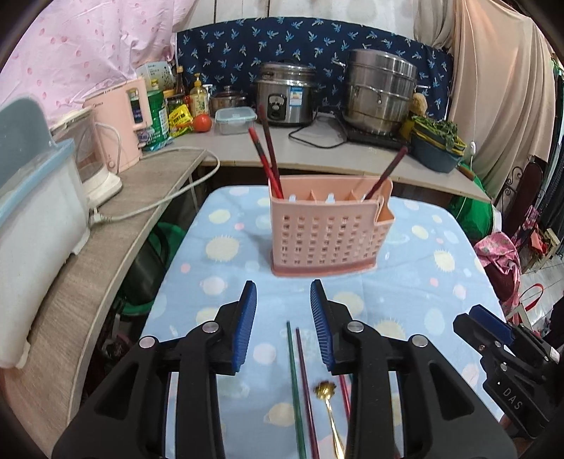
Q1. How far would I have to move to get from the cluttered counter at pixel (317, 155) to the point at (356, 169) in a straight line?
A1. The 3D distance between the cluttered counter at pixel (317, 155) and the point at (356, 169) comes to 12.5 cm.

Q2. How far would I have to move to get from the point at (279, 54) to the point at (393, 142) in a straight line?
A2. The 3D distance between the point at (279, 54) and the point at (393, 142) comes to 67.0 cm.

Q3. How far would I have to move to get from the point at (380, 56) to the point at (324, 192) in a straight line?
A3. The 3D distance between the point at (380, 56) and the point at (324, 192) comes to 60.1 cm.

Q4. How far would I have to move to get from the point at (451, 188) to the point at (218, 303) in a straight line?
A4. The 3D distance between the point at (451, 188) and the point at (218, 303) comes to 76.5 cm.

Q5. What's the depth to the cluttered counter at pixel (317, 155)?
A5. The camera is separated from the cluttered counter at pixel (317, 155) by 61.3 cm.

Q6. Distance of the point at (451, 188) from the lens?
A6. The point at (451, 188) sits 56.8 cm from the camera.

